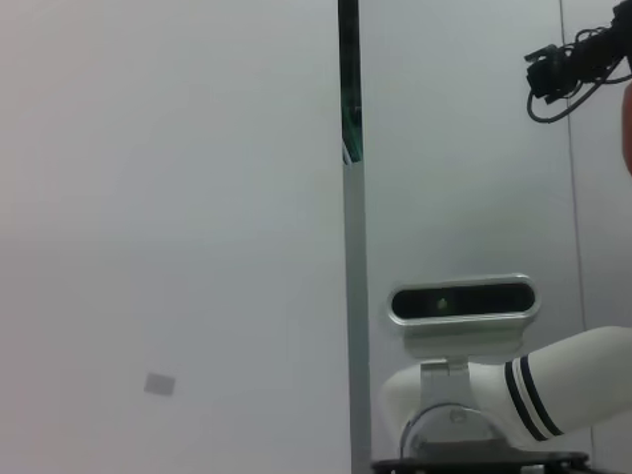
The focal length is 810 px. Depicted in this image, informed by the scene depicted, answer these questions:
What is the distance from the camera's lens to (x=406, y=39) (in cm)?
136.0

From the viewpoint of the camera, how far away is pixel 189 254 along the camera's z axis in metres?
0.838

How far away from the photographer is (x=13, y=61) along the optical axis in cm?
83.9

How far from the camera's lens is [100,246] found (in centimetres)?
83.5

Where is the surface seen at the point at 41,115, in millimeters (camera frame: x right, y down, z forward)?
(-277, -124, 837)

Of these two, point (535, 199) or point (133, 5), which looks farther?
point (535, 199)

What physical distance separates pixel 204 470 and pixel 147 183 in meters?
0.296

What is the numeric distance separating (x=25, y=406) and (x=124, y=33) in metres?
0.389

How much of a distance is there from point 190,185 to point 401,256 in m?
0.544

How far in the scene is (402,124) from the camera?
1339 millimetres

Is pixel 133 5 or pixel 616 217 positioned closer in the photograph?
pixel 133 5

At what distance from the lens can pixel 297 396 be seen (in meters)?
0.832

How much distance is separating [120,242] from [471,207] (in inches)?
25.95

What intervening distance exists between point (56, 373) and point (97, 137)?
24.0 cm

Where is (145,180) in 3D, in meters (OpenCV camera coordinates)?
(-0.174, -0.058, 0.839)

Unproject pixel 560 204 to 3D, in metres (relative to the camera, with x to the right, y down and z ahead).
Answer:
(0.398, -0.053, 1.307)

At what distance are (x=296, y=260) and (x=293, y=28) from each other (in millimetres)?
245

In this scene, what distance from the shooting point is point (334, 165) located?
2.780 ft

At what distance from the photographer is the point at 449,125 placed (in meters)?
1.334

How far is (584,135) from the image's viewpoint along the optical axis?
1.319m

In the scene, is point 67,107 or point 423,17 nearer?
point 67,107
